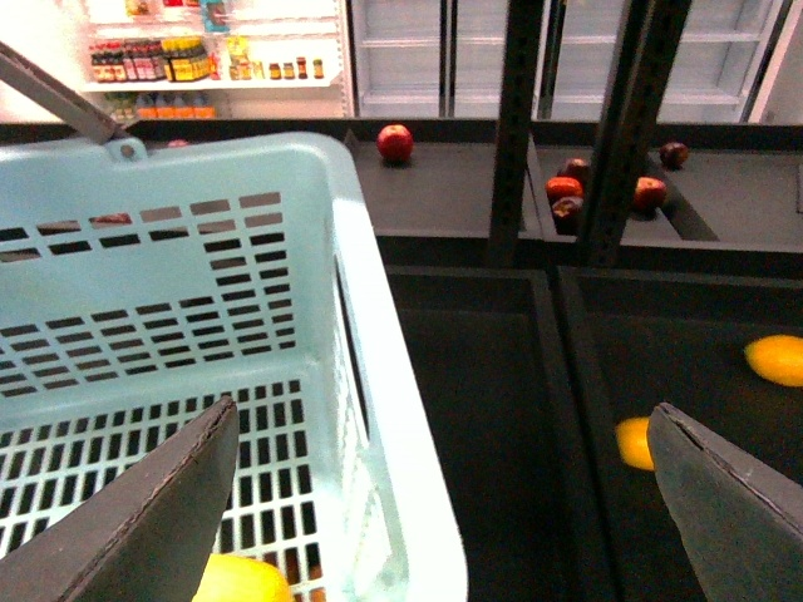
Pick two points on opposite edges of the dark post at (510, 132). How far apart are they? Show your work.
True span ~ 4.8 cm
Edges: (496, 131), (529, 134)
Apparent span = sqrt((529 - 496)**2 + (134 - 131)**2) = 33 px
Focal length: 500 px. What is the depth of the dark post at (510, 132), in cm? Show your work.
Depth = focal length * true span / apparent span = 500 * 4.8 / 33 = 72.7 cm
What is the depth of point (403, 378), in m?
0.193
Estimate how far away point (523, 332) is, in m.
0.744
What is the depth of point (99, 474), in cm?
35.1
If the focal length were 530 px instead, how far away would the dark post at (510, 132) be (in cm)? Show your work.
Depth = focal length * true span / apparent span = 530 * 4.8 / 33 = 77.1 cm
